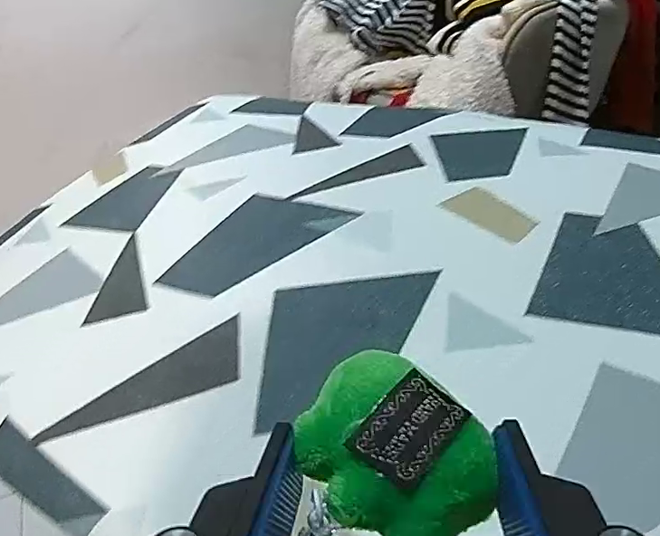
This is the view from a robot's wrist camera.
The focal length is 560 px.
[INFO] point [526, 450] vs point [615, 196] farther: point [615, 196]
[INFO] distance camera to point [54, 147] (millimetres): 1166
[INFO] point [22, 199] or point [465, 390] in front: point [465, 390]
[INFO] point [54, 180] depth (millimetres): 1201
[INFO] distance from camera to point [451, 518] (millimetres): 105
